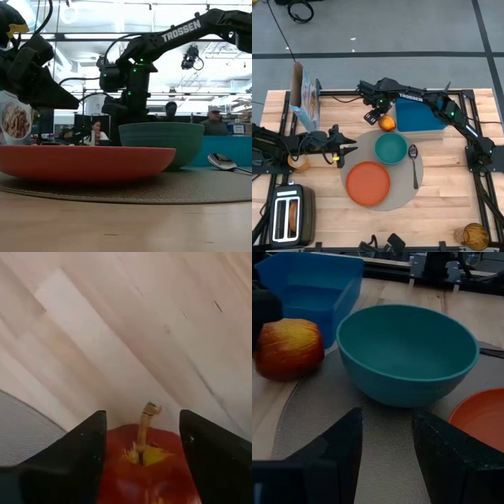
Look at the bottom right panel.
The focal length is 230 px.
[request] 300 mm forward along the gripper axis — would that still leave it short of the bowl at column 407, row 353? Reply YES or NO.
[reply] NO.
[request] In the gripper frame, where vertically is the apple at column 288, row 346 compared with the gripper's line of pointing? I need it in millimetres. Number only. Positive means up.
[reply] 6
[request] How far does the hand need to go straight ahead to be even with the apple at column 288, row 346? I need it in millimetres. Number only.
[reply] 144
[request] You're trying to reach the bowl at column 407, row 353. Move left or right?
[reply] right
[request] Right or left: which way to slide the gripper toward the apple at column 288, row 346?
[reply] left
